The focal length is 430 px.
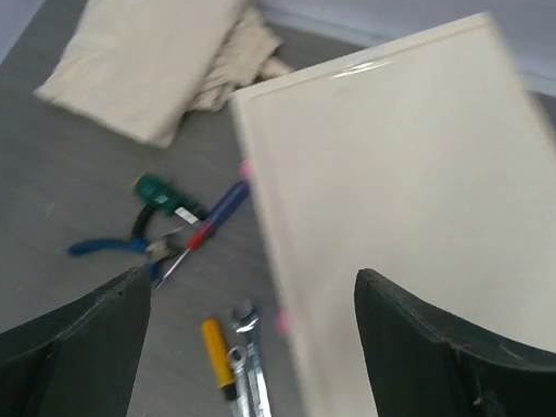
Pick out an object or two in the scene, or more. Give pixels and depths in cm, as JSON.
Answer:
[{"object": "chest", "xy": [404, 231], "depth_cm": 24.0}]

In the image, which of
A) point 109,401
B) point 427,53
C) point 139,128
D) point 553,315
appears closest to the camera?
point 109,401

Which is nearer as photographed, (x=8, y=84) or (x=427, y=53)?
(x=427, y=53)

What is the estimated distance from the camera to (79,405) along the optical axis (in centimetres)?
8.8

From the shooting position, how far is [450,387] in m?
0.076

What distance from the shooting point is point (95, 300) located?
107 millimetres

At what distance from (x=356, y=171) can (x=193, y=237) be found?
293 millimetres

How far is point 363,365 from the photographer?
0.219 m

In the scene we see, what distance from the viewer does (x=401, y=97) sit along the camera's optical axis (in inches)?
10.61

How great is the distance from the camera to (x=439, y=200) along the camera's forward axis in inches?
9.57

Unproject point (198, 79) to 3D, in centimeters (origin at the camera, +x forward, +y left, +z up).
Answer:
(55.1, 10.3, 16.5)

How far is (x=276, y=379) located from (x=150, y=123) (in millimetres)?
349

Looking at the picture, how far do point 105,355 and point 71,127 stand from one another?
59.0cm

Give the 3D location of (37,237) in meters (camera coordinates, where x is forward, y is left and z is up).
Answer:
(0.556, 0.325, -0.039)

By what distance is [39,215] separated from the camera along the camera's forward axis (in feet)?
1.861

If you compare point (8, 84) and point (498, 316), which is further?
point (8, 84)

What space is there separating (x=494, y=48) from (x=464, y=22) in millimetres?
27

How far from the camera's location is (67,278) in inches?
20.80
